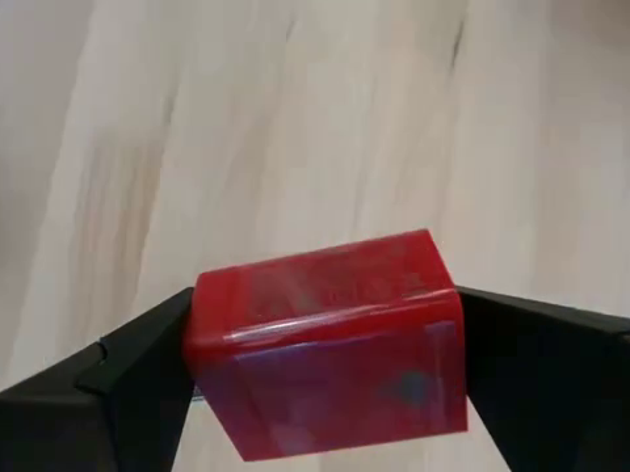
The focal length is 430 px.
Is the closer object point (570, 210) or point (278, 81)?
point (278, 81)

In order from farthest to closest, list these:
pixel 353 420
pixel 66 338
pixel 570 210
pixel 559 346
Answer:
pixel 570 210, pixel 66 338, pixel 353 420, pixel 559 346

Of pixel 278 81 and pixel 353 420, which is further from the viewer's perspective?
pixel 278 81

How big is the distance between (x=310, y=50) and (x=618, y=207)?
0.597 ft

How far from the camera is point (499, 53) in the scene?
0.23 metres

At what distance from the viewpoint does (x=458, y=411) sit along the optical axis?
0.09 meters

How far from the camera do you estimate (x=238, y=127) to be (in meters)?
0.20

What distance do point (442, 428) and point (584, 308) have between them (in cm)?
16.9

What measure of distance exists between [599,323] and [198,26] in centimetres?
20.2

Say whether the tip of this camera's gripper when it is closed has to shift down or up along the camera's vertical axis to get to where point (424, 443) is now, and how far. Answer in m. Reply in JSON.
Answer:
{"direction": "down", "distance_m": 0.079}

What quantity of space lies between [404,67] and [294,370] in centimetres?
18.5

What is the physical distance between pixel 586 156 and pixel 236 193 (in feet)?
0.61

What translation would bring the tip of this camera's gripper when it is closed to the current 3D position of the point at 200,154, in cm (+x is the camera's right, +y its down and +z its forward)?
(-5.7, -5.7, 8.7)

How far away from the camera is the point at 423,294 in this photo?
81 mm

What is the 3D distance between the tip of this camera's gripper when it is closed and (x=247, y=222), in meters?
0.10

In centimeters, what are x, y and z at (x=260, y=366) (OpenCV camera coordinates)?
(-1.1, 2.5, 8.3)

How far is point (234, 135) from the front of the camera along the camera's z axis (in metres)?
0.20

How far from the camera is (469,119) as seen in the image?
0.23 meters

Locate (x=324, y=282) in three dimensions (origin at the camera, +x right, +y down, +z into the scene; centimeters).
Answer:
(0.2, 1.0, 8.8)

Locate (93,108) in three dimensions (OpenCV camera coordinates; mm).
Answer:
(-103, -59, 190)

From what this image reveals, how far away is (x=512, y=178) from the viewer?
22.6 centimetres

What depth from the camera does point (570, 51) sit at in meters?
0.24

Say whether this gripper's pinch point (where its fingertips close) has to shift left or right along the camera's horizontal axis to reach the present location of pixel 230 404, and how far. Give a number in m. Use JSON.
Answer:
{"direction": "left", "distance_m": 0.020}

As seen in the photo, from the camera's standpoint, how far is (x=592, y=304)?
0.745 feet

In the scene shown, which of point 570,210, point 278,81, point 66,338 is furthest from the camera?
point 570,210

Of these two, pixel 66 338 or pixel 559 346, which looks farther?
pixel 66 338

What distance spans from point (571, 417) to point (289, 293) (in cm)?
5.1
